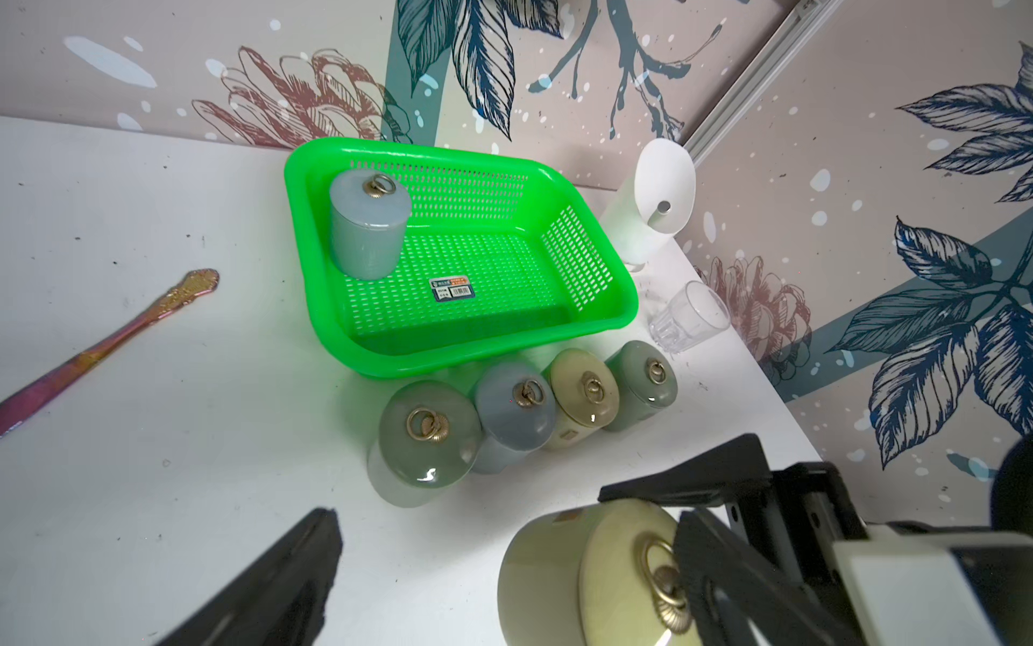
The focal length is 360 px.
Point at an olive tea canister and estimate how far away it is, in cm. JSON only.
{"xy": [425, 449], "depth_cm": 26.2}
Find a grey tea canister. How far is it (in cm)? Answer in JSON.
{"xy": [371, 203], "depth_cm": 36.1}
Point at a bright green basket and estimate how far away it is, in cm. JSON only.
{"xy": [503, 227], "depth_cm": 56.8}
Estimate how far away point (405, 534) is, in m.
0.311
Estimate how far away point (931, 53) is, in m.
0.522
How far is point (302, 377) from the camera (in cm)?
34.2
